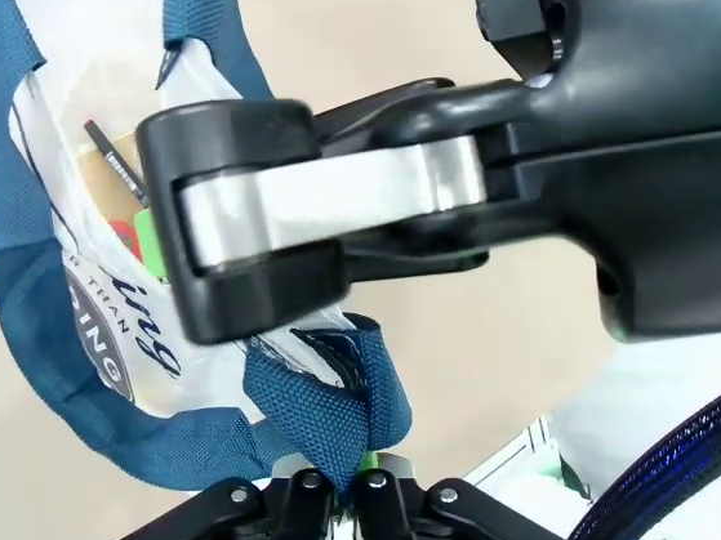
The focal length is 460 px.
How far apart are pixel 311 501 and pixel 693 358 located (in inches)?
48.20

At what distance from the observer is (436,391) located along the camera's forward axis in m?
0.48

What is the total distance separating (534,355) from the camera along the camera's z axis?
0.56 meters

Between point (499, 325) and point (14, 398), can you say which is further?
point (499, 325)

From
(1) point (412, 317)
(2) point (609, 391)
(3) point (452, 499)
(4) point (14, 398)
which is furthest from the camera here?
(2) point (609, 391)

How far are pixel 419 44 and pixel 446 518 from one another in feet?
1.67

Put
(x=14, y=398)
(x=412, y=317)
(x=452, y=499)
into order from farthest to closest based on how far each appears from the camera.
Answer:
(x=412, y=317), (x=14, y=398), (x=452, y=499)

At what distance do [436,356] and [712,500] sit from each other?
1.369ft

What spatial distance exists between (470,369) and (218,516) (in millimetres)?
442

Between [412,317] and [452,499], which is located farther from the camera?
[412,317]

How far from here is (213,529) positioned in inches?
3.40

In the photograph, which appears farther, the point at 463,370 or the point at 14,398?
the point at 463,370

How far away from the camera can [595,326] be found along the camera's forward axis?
0.63 meters

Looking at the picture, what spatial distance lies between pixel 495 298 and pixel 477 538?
1.509 feet

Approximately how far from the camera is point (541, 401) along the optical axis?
21.94 inches

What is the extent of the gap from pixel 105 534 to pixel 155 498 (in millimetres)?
63

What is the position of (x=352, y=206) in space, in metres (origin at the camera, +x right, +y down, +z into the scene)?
(-0.001, -0.009, 0.066)

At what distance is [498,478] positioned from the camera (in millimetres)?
670

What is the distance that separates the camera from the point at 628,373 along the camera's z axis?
1.14 meters

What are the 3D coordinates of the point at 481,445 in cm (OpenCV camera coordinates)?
(14.2, 20.3, 50.3)

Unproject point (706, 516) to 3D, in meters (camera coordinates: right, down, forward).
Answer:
(0.429, 0.296, 0.403)

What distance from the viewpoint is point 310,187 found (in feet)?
0.21

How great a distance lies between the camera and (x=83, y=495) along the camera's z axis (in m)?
0.32
